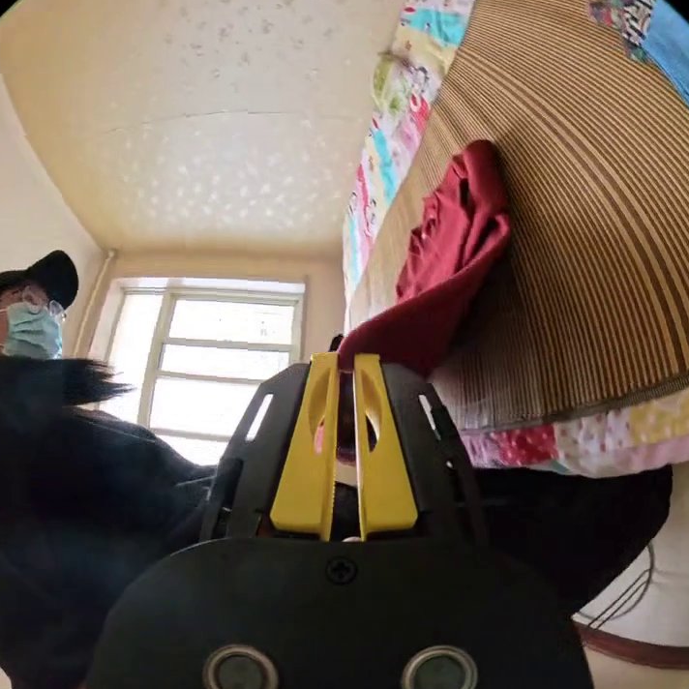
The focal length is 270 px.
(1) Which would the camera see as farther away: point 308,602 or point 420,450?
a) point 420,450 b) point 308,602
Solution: a) point 420,450
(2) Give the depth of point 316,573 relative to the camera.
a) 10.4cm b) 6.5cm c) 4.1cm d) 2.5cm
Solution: c) 4.1cm
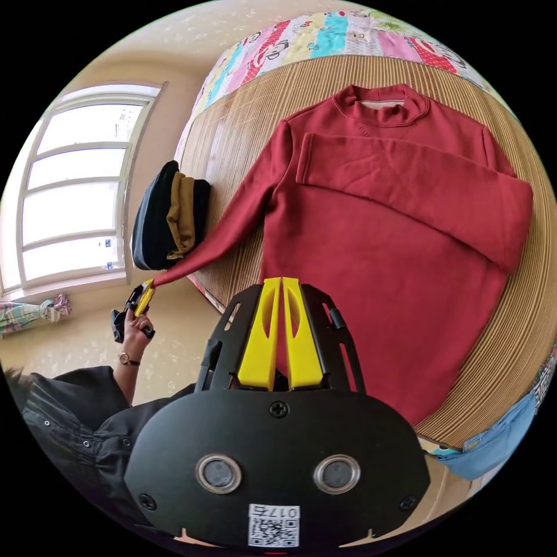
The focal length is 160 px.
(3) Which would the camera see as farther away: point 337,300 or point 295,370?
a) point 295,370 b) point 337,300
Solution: b) point 337,300
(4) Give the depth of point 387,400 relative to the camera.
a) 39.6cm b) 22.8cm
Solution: b) 22.8cm
